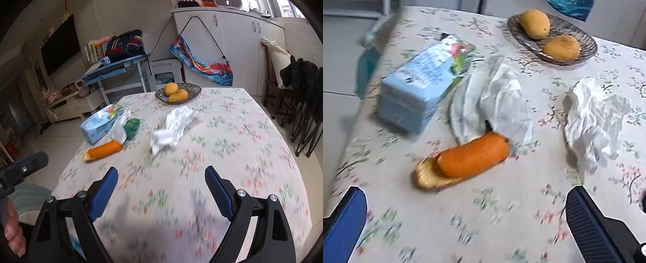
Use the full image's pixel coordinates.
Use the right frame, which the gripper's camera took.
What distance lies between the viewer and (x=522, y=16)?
0.44 m

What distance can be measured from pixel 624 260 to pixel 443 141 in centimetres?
21.1

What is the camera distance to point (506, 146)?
0.26 metres

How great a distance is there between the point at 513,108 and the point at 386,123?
117 millimetres

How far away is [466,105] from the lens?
0.906ft

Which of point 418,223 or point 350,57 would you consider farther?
point 350,57

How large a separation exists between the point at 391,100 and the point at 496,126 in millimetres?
93

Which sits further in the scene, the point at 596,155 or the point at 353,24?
the point at 353,24

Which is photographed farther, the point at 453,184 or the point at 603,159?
the point at 603,159

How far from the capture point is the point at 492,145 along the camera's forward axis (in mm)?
249

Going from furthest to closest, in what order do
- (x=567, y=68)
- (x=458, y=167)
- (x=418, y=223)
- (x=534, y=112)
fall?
(x=567, y=68), (x=534, y=112), (x=458, y=167), (x=418, y=223)

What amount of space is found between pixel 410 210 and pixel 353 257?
57mm

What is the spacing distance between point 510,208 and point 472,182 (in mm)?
38

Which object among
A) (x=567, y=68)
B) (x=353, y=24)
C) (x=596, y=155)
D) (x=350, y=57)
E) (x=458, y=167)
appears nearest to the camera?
(x=458, y=167)

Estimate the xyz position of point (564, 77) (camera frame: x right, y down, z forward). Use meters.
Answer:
(0.110, -0.073, 0.390)

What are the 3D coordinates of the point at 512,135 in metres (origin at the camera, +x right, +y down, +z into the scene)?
(0.025, 0.004, 0.258)

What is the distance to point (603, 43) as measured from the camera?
1.639ft

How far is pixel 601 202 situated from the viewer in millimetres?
253

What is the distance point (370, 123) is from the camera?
259mm

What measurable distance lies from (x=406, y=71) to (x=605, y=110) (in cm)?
23.1

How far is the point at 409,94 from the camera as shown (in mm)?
226

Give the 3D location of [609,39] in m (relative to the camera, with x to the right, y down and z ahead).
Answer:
(0.637, -0.452, 1.332)

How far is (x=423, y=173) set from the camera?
22.1cm
